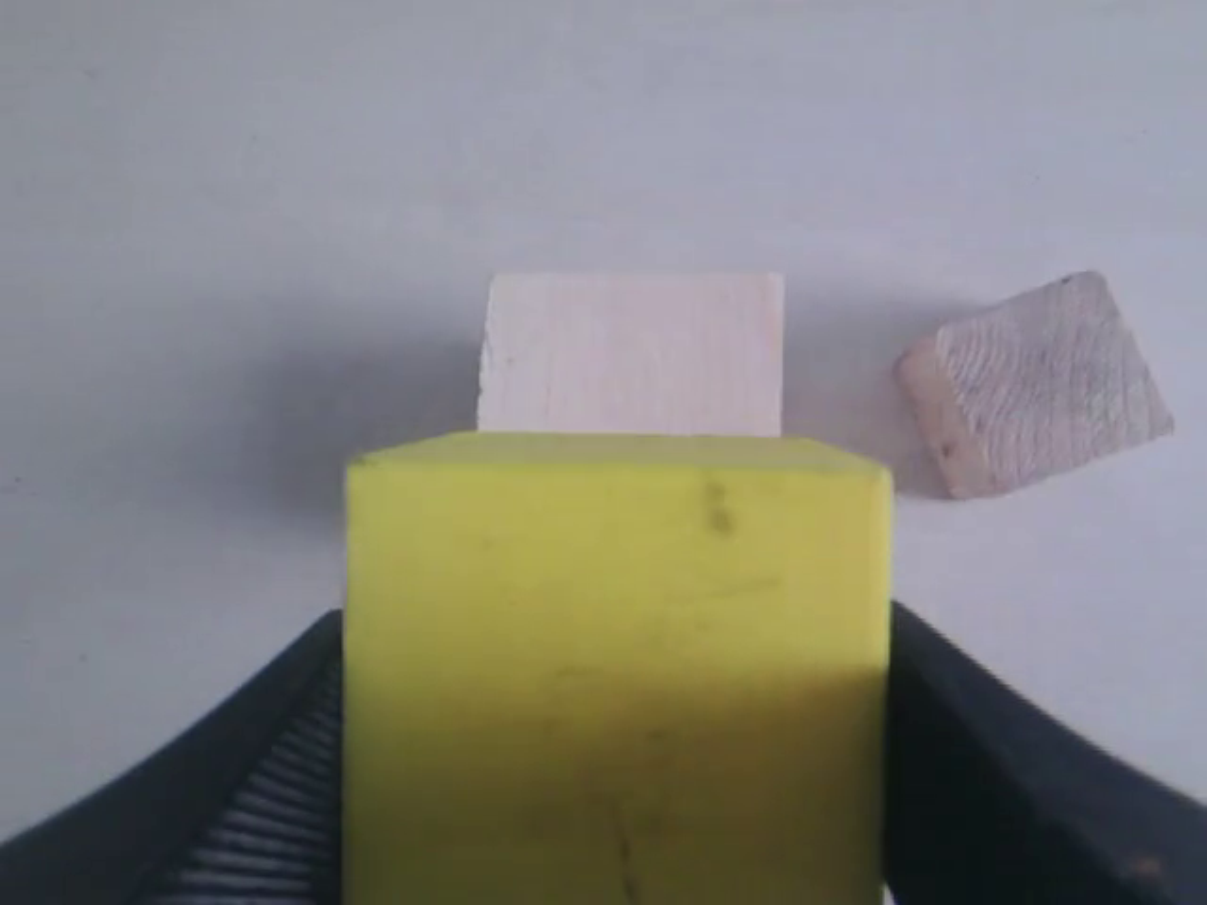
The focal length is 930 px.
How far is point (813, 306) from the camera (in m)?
0.319
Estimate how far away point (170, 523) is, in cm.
34.0
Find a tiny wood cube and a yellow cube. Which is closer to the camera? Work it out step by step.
Tiny wood cube: at (1032, 387), depth ~ 25.7 cm
Yellow cube: at (617, 640), depth ~ 9.2 cm
Depths: 9.2 < 25.7
Closer to the camera: yellow cube
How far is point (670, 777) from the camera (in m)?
0.078
